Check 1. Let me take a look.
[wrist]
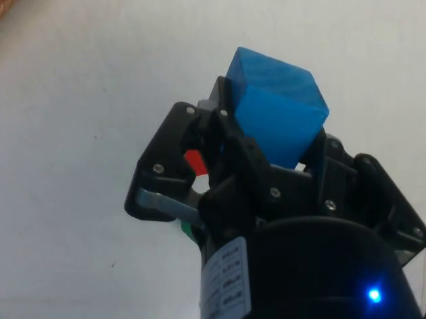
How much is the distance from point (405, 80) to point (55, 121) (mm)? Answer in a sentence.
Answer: My estimate is 458 mm.
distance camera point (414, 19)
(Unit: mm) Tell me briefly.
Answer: Somewhere near 507 mm.
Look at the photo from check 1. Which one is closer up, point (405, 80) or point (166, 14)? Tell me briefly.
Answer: point (166, 14)
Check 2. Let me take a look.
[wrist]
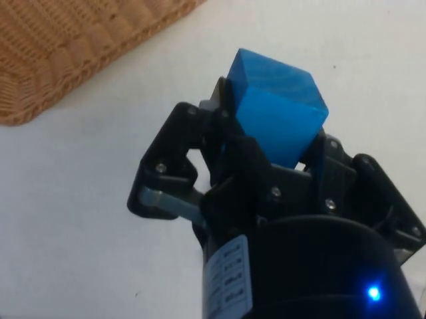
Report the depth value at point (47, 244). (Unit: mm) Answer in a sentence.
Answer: I'd estimate 611 mm.
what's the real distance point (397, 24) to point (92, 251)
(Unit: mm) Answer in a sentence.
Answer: I get 534 mm.
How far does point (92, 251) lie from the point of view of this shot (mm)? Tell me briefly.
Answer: Depth: 633 mm.
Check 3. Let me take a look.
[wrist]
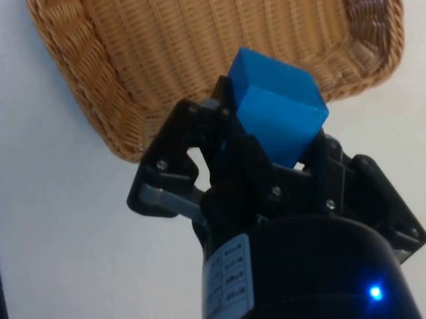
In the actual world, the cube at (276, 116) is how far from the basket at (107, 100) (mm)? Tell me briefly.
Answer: Approximately 235 mm.
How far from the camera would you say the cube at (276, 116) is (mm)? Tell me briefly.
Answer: Roughly 196 mm from the viewpoint.
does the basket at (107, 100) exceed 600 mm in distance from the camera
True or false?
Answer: false
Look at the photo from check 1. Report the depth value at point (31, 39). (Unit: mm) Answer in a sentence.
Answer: It's roughly 453 mm from the lens.
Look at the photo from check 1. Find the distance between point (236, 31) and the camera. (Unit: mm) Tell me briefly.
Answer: Around 482 mm.
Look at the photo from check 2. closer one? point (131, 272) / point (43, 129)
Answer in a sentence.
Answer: Point (43, 129) is closer.
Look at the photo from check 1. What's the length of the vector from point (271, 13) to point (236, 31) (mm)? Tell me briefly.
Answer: About 44 mm, straight-line.
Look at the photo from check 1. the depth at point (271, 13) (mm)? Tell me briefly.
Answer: Looks like 476 mm.
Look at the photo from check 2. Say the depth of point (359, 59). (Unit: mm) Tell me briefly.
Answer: About 526 mm from the camera.
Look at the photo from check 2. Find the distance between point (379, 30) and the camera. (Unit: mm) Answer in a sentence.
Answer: It's roughly 509 mm from the lens.
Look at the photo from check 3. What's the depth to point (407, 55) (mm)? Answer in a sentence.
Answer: It's about 444 mm away.
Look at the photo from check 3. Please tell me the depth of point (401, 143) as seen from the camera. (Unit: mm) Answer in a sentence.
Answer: It's about 503 mm away.
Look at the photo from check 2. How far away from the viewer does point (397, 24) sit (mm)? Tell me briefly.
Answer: Looks like 509 mm.
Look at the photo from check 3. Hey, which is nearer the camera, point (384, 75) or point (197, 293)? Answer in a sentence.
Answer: That's point (384, 75).
